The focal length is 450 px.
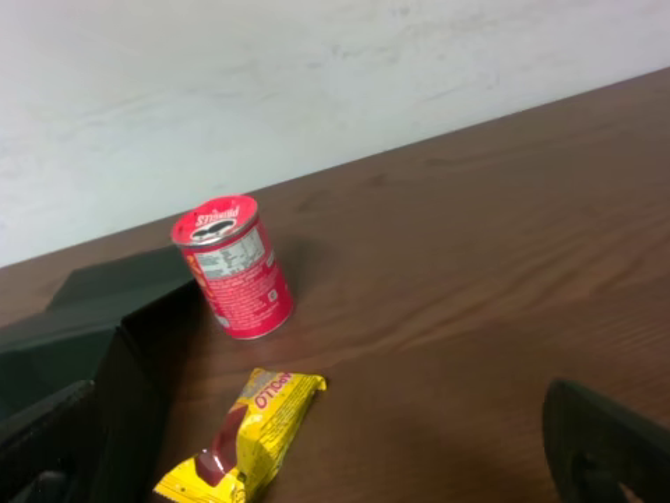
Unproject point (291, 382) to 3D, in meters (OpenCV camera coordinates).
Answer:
(-0.029, 0.087, 0.301)

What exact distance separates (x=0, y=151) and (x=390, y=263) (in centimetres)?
53.8

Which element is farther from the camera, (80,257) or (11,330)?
(80,257)

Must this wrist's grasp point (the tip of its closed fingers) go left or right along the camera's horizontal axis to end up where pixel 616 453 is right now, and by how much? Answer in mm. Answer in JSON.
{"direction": "right", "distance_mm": 49}

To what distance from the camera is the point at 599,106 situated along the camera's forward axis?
0.574 m

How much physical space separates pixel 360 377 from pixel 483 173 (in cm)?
29.6

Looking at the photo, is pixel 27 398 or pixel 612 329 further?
pixel 27 398

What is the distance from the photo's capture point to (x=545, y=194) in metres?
0.444

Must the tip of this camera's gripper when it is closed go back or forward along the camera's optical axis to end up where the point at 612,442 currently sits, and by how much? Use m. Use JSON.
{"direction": "back", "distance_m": 0.020}

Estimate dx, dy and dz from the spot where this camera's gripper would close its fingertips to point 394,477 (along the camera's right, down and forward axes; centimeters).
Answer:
(3.7, 9.1, 15.9)

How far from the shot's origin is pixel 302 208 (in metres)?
0.543

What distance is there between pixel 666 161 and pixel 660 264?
0.534 ft

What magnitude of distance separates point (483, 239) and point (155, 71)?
436 mm

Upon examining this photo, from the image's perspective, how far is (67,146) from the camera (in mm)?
582

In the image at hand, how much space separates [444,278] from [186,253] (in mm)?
209

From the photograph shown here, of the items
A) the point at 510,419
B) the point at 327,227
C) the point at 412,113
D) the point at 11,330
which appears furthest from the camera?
the point at 412,113

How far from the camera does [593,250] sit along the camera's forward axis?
36.5 centimetres

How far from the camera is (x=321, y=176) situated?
23.81 inches

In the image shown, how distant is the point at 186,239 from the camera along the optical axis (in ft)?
1.112

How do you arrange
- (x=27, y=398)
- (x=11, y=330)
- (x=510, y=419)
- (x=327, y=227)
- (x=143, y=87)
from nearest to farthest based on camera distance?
(x=510, y=419) → (x=27, y=398) → (x=11, y=330) → (x=327, y=227) → (x=143, y=87)

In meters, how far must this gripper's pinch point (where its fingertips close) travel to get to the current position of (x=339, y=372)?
0.236

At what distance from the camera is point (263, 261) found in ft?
1.159

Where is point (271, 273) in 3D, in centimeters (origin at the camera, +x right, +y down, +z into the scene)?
(-5.1, 1.7, 36.5)

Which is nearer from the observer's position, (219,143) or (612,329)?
(612,329)

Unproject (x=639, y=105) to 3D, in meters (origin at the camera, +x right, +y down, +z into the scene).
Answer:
(0.363, -0.174, 0.549)

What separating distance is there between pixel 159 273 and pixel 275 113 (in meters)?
0.254

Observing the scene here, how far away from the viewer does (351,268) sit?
422mm
